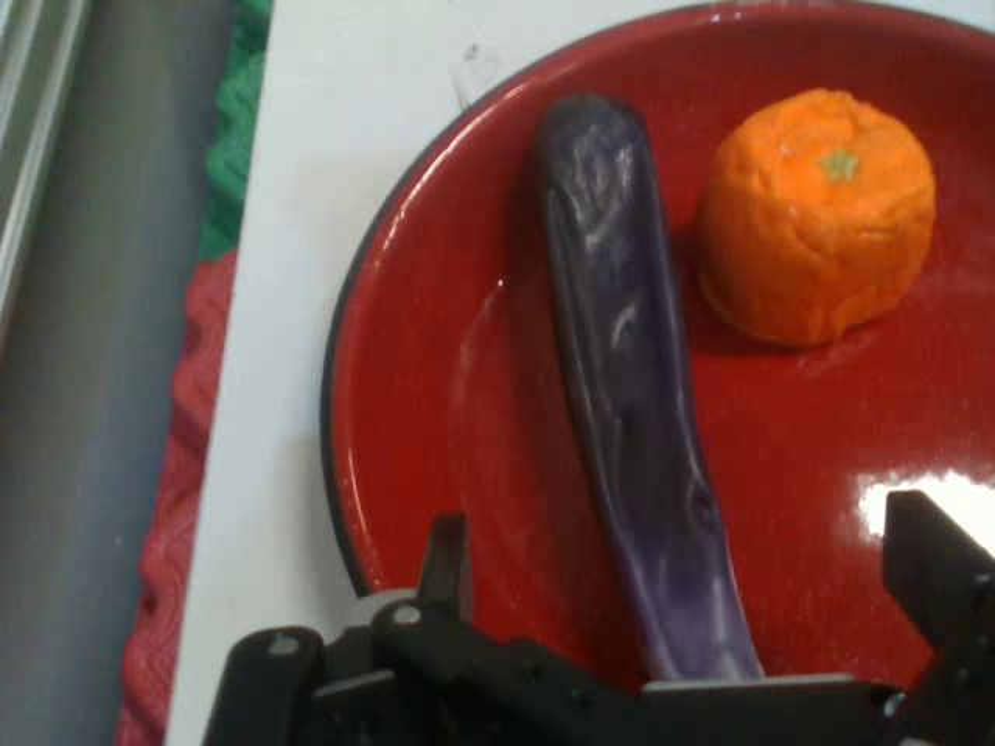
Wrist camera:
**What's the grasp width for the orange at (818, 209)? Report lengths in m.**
0.060 m

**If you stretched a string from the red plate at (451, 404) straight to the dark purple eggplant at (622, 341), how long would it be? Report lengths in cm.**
5.7 cm

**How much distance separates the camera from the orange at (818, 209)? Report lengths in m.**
0.231 m

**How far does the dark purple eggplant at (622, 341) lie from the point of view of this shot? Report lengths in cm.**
24.0 cm

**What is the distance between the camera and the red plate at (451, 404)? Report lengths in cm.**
27.0 cm

